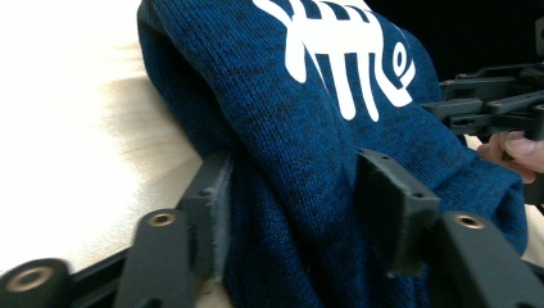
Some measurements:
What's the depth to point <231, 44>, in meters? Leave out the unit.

0.070

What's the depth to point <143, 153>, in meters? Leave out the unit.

0.102

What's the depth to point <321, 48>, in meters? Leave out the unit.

0.121

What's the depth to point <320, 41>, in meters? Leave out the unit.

0.120

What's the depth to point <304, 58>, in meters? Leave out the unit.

0.087

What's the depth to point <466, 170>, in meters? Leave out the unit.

0.149

